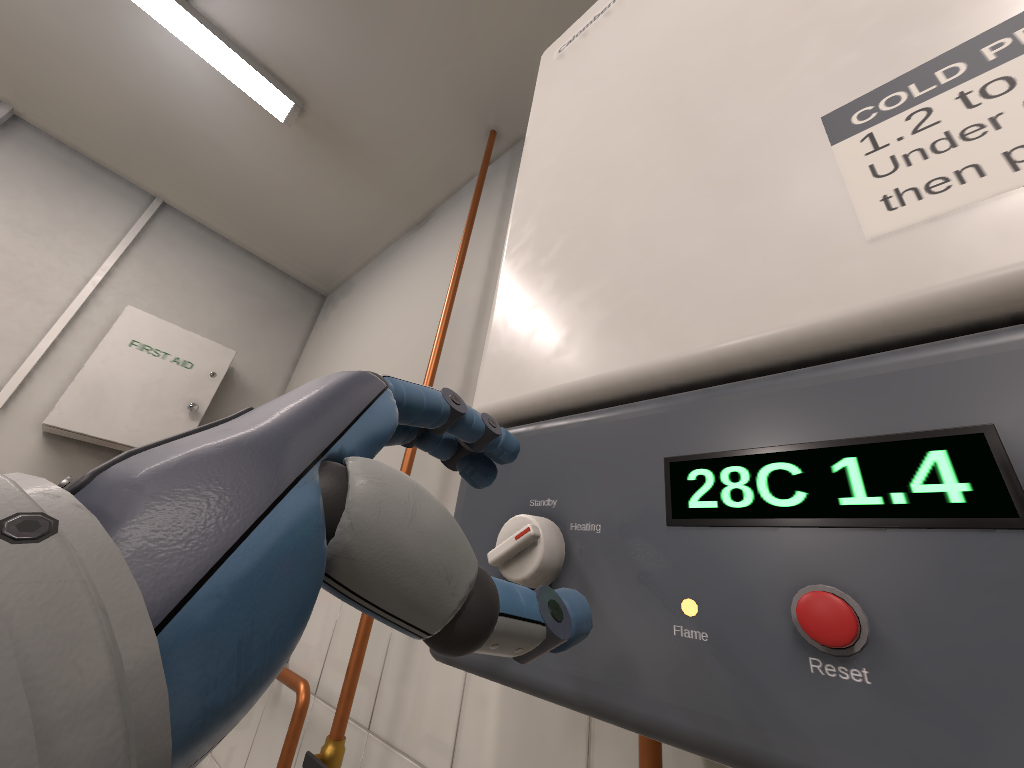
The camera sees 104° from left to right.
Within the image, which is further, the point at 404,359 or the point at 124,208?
the point at 124,208

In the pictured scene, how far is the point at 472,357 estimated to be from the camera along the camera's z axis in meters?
0.910

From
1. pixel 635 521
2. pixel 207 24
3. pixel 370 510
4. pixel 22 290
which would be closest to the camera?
pixel 370 510

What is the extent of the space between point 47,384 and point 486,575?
199.1cm

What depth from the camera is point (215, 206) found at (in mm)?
1684

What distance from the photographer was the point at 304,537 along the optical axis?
63 millimetres

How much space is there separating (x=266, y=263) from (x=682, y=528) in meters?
2.282

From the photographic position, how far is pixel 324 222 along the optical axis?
1.681 meters

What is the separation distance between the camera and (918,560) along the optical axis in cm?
12.5

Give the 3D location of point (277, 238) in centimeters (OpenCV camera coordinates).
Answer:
(-105.5, -65.5, 180.4)

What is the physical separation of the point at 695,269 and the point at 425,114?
4.331ft

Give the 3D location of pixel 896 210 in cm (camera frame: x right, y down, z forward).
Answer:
(16.0, -7.2, 16.7)

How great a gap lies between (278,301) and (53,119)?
900 millimetres

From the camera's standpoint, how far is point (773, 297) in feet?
0.612

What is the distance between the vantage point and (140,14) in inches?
43.27

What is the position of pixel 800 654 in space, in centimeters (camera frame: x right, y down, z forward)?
(9.6, 9.0, 13.3)

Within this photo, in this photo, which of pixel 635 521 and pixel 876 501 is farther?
pixel 635 521

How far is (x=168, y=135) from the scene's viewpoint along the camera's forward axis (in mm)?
1417

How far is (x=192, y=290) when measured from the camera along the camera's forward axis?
170.4 centimetres

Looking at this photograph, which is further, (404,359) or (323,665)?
(404,359)

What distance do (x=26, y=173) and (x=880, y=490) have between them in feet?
7.775

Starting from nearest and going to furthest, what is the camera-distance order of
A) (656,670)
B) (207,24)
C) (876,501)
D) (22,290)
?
1. (876,501)
2. (656,670)
3. (207,24)
4. (22,290)

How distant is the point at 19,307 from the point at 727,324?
2094 millimetres
